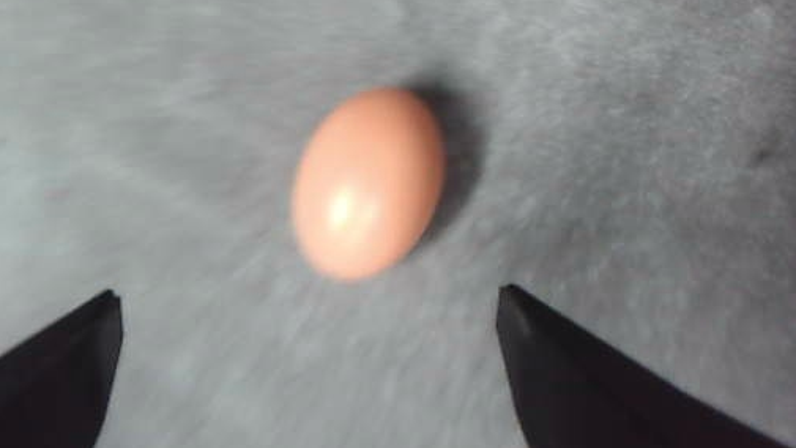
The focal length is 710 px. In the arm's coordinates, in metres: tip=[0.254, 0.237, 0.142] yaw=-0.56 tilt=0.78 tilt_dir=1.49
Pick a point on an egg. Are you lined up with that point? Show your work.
Egg: at (368, 182)
Going straight down, the gripper lands at: (459, 334)
Offset right in the picture ≈ -0.013 m
Offset up in the picture ≈ 0.040 m
Picture right, in the arm's axes = (cos(yaw), sin(yaw)) = (cos(-0.56), sin(-0.56)) = (0.847, -0.531)
Picture up, in the arm's axes = (-sin(yaw), cos(yaw)) = (0.531, 0.847)
Move = offset right × picture right + offset up × picture up = -0.013 × (0.847, -0.531) + 0.040 × (0.531, 0.847) = (0.010, 0.041) m
Goal = tip + move = (0.254, 0.237) + (0.010, 0.041) = (0.264, 0.278) m
Distance to move = √(0.010² + 0.041²) = 0.042 m
Lined up (within 0.02 m)? 0.042 ≥ 0.02, so no
